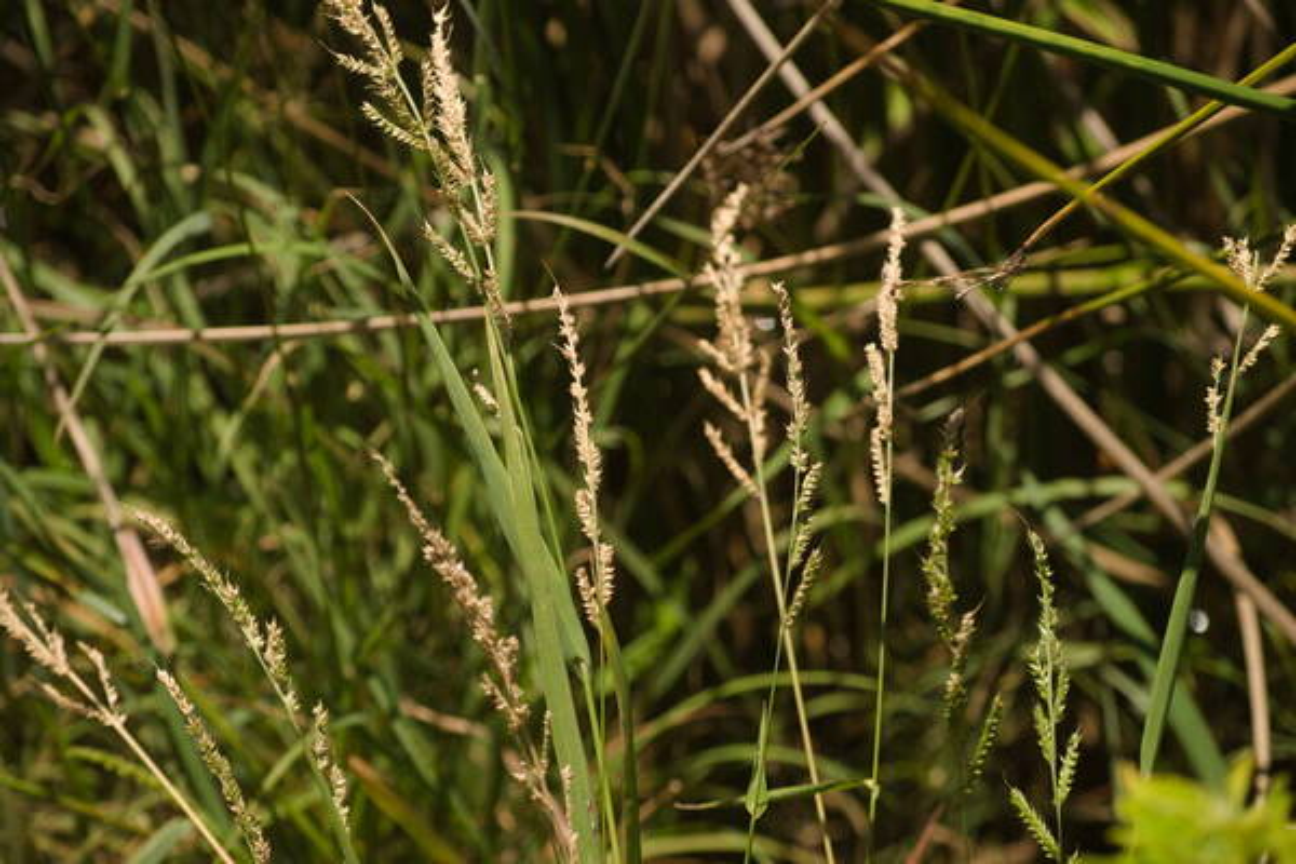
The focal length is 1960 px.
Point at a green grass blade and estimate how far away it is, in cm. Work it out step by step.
Location: (605, 236)
Endpoints: (513, 210), (687, 271)
Span in pixels = √((687 − 513)² + (271 − 210)²) = 184 px
Physical span ≈ 8.5 cm
Depth = focal length × physical span ÷ span in pixels = 1960 × 8.5 ÷ 184 = 90.5 cm
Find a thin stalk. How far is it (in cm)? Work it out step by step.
Location: (882, 610)
Endpoints: (869, 847), (891, 351)
Span in pixels = √((891 − 869)² + (847 − 351)²) = 496 px
Physical span ≈ 17.5 cm
Depth = focal length × physical span ÷ span in pixels = 1960 × 17.5 ÷ 496 = 69.2 cm
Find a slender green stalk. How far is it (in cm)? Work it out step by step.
Location: (1186, 584)
Endpoints: (1143, 770), (1243, 307)
Span in pixels = √((1243 − 1143)² + (770 − 307)²) = 474 px
Physical span ≈ 16.6 cm
Depth = focal length × physical span ÷ span in pixels = 1960 × 16.6 ÷ 474 = 68.6 cm
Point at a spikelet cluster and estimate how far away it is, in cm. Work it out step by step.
Location: (497, 662)
Endpoints: (376, 454), (571, 856)
Span in pixels = √((571 − 376)² + (856 − 454)²) = 447 px
Physical span ≈ 15.8 cm
Depth = focal length × physical span ÷ span in pixels = 1960 × 15.8 ÷ 447 = 69.3 cm
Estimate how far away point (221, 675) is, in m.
1.14
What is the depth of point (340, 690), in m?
1.03
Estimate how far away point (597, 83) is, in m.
1.21
